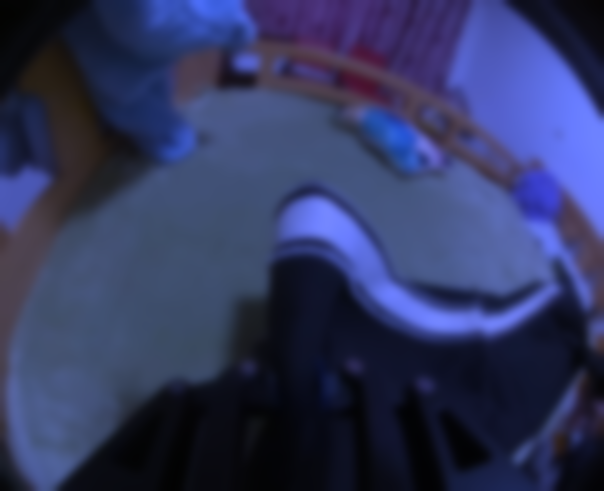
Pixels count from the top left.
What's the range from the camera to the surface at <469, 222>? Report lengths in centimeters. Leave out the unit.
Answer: 50.0
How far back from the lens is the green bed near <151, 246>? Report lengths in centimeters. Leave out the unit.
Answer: 23.7
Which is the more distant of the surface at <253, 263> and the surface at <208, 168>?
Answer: surface at <208, 168>
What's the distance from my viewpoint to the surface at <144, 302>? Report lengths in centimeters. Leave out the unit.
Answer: 19.4
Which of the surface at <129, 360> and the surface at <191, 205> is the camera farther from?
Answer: surface at <191, 205>
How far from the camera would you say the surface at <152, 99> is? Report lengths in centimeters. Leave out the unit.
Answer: 27.6
